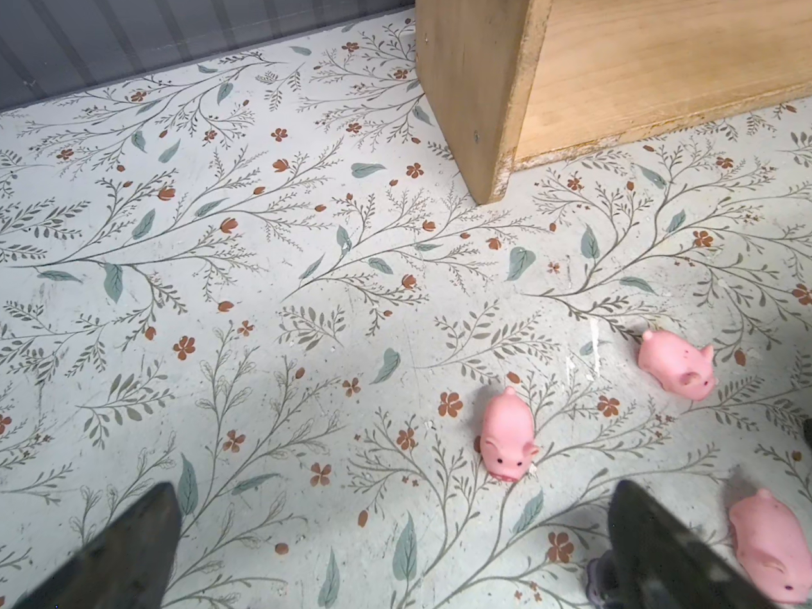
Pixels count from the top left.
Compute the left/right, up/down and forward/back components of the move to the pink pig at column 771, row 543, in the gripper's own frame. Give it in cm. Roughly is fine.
right 20; down 14; forward 8
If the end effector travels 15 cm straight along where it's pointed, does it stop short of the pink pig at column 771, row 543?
no
